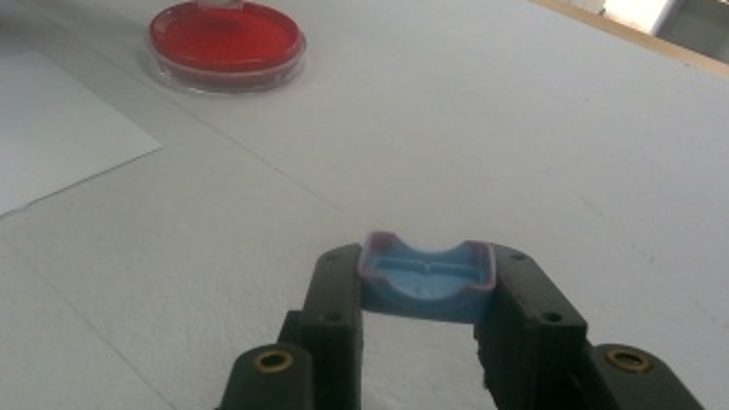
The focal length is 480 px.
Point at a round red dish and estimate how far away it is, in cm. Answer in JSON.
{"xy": [227, 49], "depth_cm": 23.7}
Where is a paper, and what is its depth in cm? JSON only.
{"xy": [16, 133], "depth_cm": 19.2}
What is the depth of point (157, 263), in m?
0.16
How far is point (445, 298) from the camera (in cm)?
7.9
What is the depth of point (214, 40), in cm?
24.0
